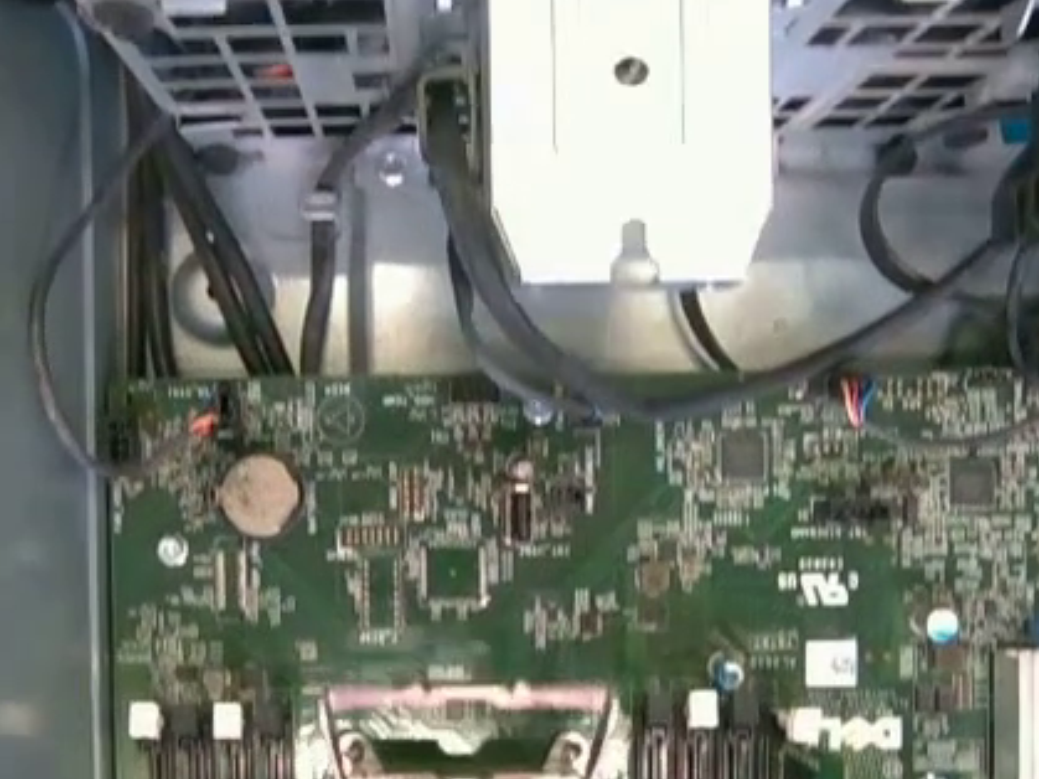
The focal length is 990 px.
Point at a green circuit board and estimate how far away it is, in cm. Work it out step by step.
Pixel: (343, 549)
Edges: (115, 685), (998, 685)
Size in the image = 998 − 115 = 883 px
Real size ≈ 22.7 cm
Distance from the camera = focal length × real size / size in the image = 990 × 22.7 / 883 = 25.5 cm
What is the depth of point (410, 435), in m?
0.252
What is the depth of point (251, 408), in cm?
25.3
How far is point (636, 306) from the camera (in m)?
0.264
